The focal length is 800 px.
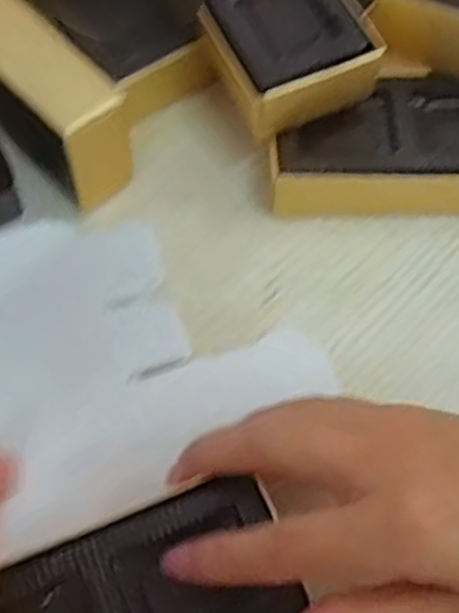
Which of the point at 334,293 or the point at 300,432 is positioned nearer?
the point at 300,432

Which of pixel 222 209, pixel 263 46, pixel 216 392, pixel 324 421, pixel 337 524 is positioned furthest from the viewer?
pixel 222 209

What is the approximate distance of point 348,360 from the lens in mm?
330

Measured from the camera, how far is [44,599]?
238mm

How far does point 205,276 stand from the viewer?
0.352 meters

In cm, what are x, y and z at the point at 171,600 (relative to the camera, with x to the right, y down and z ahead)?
(-1.8, 9.1, 24.7)

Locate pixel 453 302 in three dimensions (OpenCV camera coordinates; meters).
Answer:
(0.097, -0.002, 0.341)

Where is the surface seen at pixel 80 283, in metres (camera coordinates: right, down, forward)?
(-0.057, -0.009, 0.310)

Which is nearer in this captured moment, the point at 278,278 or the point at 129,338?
the point at 129,338

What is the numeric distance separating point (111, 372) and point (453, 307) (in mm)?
149

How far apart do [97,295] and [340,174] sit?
0.111 meters

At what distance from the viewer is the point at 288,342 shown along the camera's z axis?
29.4cm

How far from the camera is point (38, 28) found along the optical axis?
33.3cm

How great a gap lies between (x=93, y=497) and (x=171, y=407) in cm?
4.1

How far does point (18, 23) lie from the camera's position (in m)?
0.332

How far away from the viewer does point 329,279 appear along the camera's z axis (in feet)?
1.132

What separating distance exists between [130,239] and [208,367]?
2.38 inches

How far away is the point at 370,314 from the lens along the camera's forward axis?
0.340m

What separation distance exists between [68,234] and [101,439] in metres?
0.082

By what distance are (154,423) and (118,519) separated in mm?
45

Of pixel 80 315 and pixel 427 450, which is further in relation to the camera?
pixel 80 315

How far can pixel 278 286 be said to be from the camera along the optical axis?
34.0 cm

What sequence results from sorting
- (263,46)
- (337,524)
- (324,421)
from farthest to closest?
(263,46) → (324,421) → (337,524)
